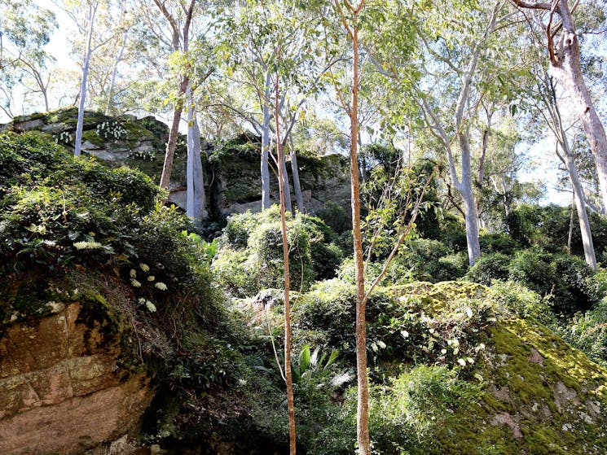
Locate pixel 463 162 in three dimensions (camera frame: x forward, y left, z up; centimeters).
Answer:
(1330, -508, 207)

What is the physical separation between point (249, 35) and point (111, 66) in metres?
26.3

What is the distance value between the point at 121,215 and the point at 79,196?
44cm

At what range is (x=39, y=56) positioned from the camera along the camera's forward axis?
74.5ft

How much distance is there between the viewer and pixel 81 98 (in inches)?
608

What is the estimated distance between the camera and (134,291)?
4074 millimetres

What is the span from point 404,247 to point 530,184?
102 ft

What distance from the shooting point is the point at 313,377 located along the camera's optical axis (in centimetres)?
469

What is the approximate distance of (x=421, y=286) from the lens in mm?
5750

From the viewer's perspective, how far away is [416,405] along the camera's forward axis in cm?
397

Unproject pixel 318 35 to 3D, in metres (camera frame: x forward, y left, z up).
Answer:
(3.64, -0.13, 1.67)

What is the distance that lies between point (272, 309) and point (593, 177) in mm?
23978

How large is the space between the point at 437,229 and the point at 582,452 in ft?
44.0

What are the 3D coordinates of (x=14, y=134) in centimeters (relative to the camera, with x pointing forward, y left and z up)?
(523, 362, 116)

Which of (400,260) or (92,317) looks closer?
(92,317)

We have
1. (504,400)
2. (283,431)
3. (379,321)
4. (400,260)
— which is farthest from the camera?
(400,260)

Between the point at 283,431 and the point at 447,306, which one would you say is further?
the point at 447,306

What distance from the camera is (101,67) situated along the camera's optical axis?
26656 millimetres

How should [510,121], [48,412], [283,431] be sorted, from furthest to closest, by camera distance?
[510,121] > [283,431] > [48,412]

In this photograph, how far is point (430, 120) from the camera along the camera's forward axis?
565 inches

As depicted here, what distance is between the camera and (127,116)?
706 inches

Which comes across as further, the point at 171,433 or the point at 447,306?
the point at 447,306

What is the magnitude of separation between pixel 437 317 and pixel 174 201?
1345 cm
